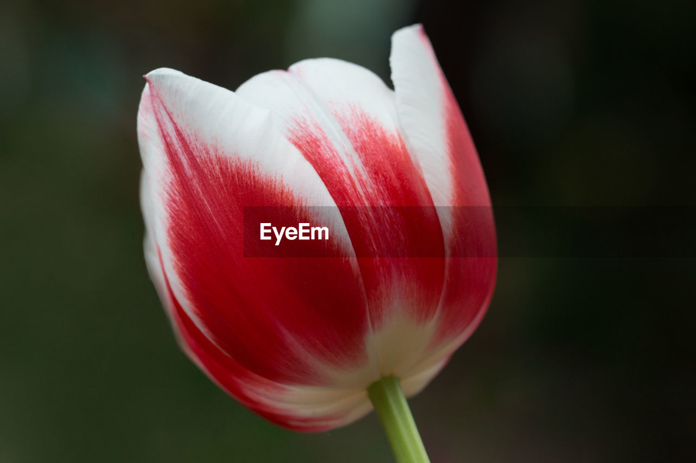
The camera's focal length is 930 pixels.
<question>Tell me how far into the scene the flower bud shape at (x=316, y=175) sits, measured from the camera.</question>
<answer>Approximately 5.7in.</answer>
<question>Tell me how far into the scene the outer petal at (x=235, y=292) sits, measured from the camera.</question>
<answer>Approximately 5.6in.</answer>
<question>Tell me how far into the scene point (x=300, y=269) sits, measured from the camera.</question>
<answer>Approximately 5.5in.</answer>
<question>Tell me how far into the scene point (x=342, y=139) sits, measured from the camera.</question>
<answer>Approximately 5.9in.</answer>
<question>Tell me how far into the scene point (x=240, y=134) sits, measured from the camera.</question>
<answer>Approximately 5.6in.</answer>
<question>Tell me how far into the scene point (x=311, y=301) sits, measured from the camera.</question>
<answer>Approximately 5.6in.</answer>
